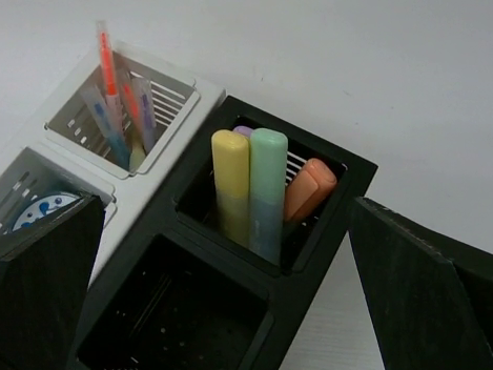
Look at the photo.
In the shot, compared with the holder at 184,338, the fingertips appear higher.
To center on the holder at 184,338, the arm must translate left.
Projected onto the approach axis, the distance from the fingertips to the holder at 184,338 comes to 11 millimetres.
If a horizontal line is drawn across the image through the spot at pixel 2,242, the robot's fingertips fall above it.
